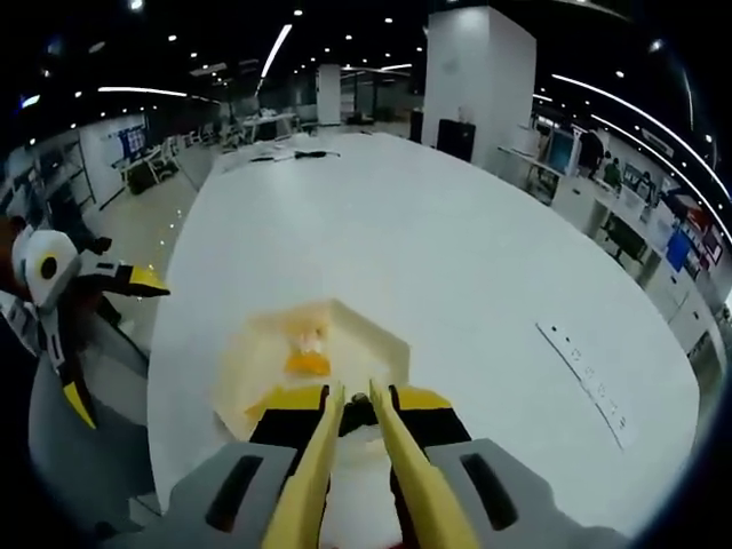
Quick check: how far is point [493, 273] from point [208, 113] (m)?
6.613 metres
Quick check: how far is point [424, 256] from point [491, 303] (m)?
0.149 metres
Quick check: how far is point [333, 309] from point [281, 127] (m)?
5.417 metres
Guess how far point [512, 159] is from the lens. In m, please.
2.167 metres or so.
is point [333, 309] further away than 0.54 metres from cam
No.
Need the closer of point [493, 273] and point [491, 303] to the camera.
Point [491, 303] is the nearer one.
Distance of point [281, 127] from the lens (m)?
Roughly 4.248 metres from the viewpoint.
